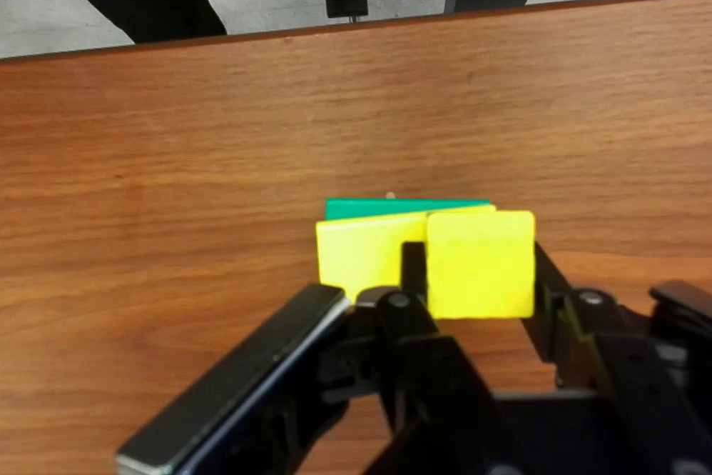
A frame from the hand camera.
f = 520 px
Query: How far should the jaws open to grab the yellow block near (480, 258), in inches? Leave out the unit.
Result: 1.2
